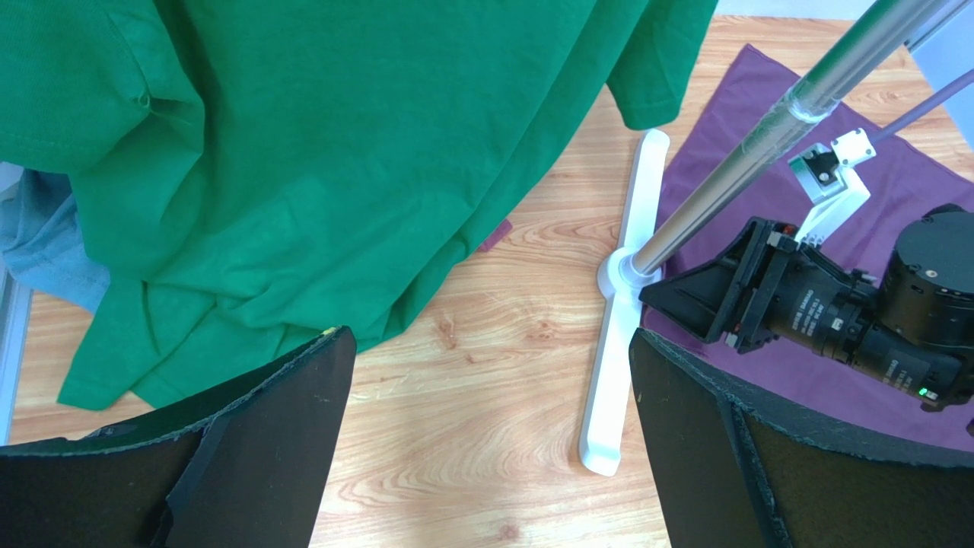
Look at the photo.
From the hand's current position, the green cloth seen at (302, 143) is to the left.
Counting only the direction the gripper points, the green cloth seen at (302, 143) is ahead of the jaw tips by 7 in.
